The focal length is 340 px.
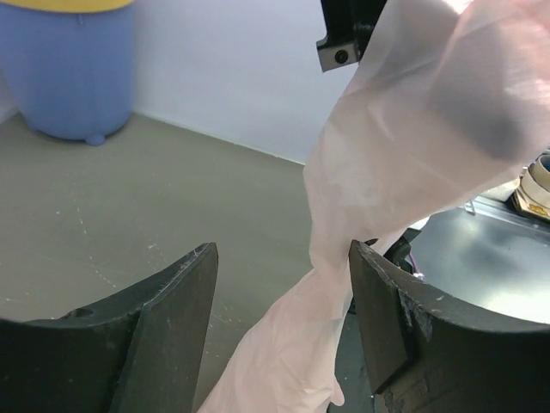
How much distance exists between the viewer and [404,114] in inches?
4.06

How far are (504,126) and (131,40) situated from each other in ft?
2.27

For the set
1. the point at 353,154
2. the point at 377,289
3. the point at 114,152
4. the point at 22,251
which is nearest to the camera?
the point at 377,289

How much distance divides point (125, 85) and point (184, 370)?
0.67 metres

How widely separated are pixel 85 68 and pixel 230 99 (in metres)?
0.29

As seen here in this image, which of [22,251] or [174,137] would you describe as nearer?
[22,251]

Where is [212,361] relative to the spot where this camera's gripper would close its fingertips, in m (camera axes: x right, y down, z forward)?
(-0.088, 0.183, 0.289)

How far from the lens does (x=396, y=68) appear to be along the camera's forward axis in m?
0.10

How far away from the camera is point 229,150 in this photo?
754mm

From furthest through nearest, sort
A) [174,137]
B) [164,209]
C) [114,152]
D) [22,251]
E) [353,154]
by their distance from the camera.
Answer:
[174,137], [114,152], [164,209], [22,251], [353,154]

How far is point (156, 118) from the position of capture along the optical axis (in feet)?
2.55

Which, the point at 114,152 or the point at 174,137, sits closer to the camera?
the point at 114,152

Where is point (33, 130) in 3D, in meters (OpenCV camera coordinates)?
(-0.487, -0.152, 0.658)

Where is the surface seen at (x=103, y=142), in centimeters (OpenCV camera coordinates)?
(-35.8, -13.2, 67.9)

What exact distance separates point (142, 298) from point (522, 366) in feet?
0.26

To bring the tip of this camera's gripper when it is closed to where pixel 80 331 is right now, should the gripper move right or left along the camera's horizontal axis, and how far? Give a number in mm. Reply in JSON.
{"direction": "left", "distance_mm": 32}

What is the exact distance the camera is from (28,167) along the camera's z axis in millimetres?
593

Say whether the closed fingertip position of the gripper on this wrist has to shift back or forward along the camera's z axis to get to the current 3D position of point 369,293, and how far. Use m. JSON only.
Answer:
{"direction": "back", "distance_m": 0.036}

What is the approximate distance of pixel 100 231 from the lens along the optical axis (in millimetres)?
536

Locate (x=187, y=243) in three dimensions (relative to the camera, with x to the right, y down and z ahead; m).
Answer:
(-0.152, 0.061, 0.556)

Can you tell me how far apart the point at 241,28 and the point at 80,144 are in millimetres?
391

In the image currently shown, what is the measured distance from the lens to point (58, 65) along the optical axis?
529mm

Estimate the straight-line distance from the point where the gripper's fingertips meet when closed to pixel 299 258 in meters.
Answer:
0.45

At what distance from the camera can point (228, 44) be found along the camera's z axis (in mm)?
670

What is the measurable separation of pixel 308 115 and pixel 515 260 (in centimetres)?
53.8

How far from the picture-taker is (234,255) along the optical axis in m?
0.56
